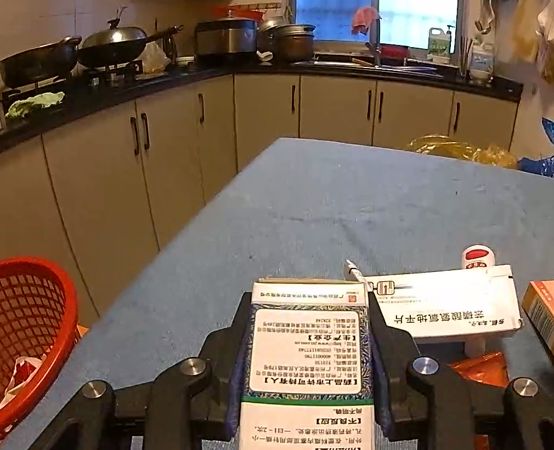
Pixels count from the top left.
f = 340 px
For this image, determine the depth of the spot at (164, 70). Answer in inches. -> approx. 56.6 inches
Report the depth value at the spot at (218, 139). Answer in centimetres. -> approx. 160.9 centimetres
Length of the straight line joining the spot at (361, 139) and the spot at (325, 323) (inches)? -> approx. 62.7 inches
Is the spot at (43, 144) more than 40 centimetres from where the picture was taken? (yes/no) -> yes
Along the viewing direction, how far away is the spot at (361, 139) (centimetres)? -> approx. 156.9 centimetres
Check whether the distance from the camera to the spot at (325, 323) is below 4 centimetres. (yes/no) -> no
